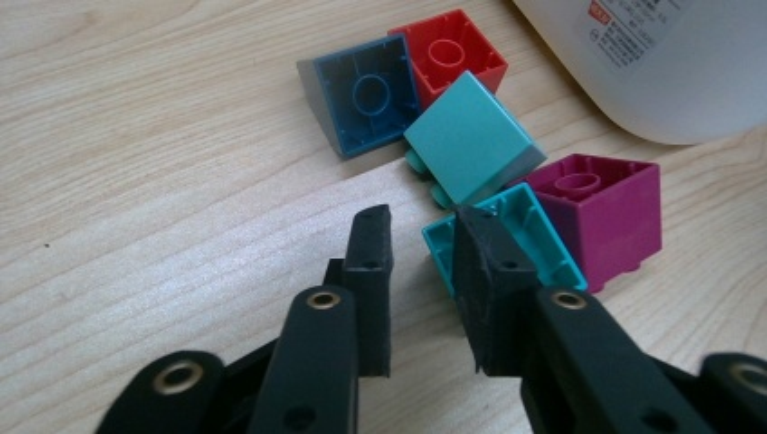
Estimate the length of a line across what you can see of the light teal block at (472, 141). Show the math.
Actual span ≈ 2.9 cm
Opposite edges: (433, 174), (509, 112)
Apparent span = sqrt((509 - 433)^2 + (174 - 112)^2) = 98 px
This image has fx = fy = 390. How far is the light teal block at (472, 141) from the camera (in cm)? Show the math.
Depth = focal length * actual span / apparent span = 390 * 2.9 / 98 = 11.5 cm
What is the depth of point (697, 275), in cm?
13.3
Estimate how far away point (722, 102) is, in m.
0.121
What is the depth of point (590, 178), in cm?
12.3
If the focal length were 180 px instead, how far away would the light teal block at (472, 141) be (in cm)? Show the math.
Depth = focal length * actual span / apparent span = 180 * 2.9 / 98 = 5.3 cm
